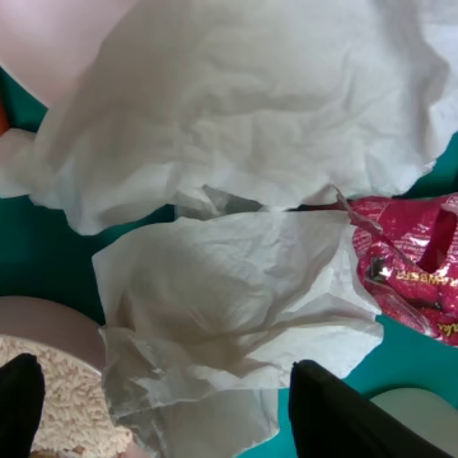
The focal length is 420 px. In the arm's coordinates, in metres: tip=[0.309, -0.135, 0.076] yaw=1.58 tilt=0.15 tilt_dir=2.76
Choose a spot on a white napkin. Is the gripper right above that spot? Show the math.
White napkin: pixel (235, 299)
Going straight down, the gripper lands at: (160, 328)
Offset right in the picture ≈ 0.024 m
Offset up in the picture ≈ 0.002 m
Picture right, in the arm's axes = (cos(yaw), sin(yaw)) = (cos(1.58), sin(1.58)) = (-0.009, 1.000)
Picture up, in the arm's axes = (-sin(yaw), cos(yaw)) = (-1.000, -0.009)
Move = offset right × picture right + offset up × picture up = 0.024 × (-0.009, 1.000) + 0.002 × (-1.000, -0.009) = (-0.002, 0.024) m
New position = tip + move = (0.309, -0.135) + (-0.002, 0.024) = (0.307, -0.111) m
Length of the move = √((-0.002)² + 0.024²) = 0.024 m
Lined up (within 0.02 m)? 0.024 ≥ 0.02, so no
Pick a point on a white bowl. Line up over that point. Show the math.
White bowl: pixel (41, 36)
Going straight down, the gripper lands at: (160, 328)
Offset right in the picture ≈ -0.036 m
Offset up in the picture ≈ 0.079 m
Picture right, in the arm's axes = (cos(yaw), sin(yaw)) = (cos(1.58), sin(1.58)) = (-0.009, 1.000)
Picture up, in the arm's axes = (-sin(yaw), cos(yaw)) = (-1.000, -0.009)
Move = offset right × picture right + offset up × picture up = -0.036 × (-0.009, 1.000) + 0.079 × (-1.000, -0.009) = (-0.079, -0.037) m
New position = tip + move = (0.309, -0.135) + (-0.079, -0.037) = (0.230, -0.172) m
Length of the move = √((-0.079)² + (-0.037)²) = 0.087 m
Lined up before the move (within 0.02 m)? 0.087 ≥ 0.02, so no
